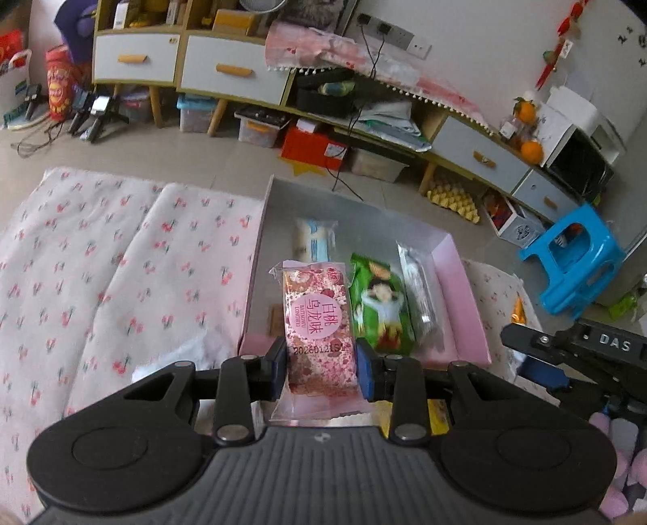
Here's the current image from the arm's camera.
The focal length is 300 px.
From the viewpoint of this photo, the pink box at (x=465, y=290) is 33 cm away.
From the viewpoint of this photo, the cherry-print cloth at (x=101, y=258) is 23 cm away.
The range offset of the point at (x=402, y=159) beyond the point at (x=286, y=40) is 33 cm.
The distance from the cherry-print cloth at (x=101, y=258) to the pink snack packet at (x=319, y=323) is 23 cm.
Between the point at (x=559, y=134) and the pink snack packet at (x=319, y=323), the object deeper in the scene is the point at (x=559, y=134).
